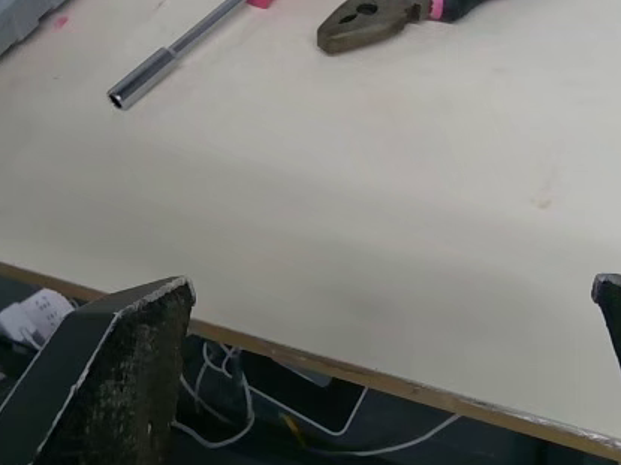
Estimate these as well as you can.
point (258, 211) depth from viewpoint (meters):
0.212
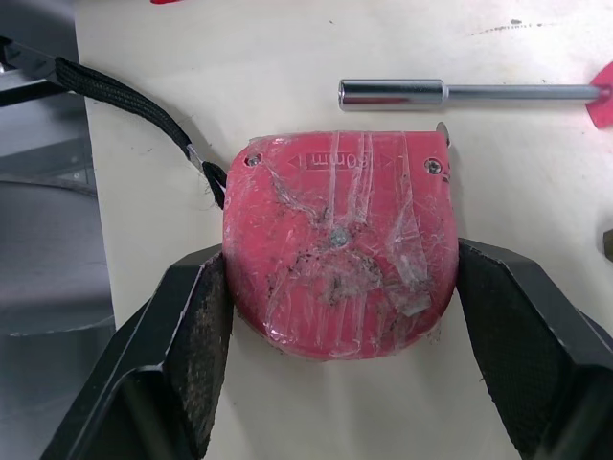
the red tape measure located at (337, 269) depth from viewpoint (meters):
0.084
